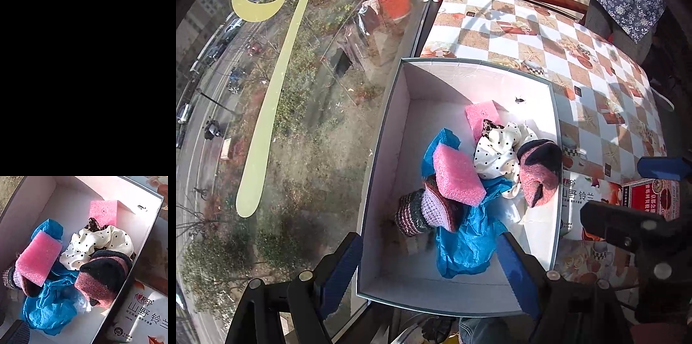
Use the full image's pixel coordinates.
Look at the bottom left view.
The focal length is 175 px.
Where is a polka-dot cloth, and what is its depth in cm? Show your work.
Location: (99, 244)
Opposite edges: (61, 254), (129, 237)
Size in pixels = √((129 − 61)² + (254 − 237)²) = 70 px
Actual size ≈ 9.7 cm
Depth = focal length × actual size / size in pixels = 175 × 9.7 / 70 = 24.2 cm
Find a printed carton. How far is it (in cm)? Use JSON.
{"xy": [156, 318], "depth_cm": 21.7}
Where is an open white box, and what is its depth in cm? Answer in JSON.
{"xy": [8, 236], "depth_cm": 25.6}
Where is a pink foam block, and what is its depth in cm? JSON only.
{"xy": [38, 260], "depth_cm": 21.5}
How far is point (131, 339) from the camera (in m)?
0.222
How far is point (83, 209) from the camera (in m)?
0.302
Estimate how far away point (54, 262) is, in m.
0.238
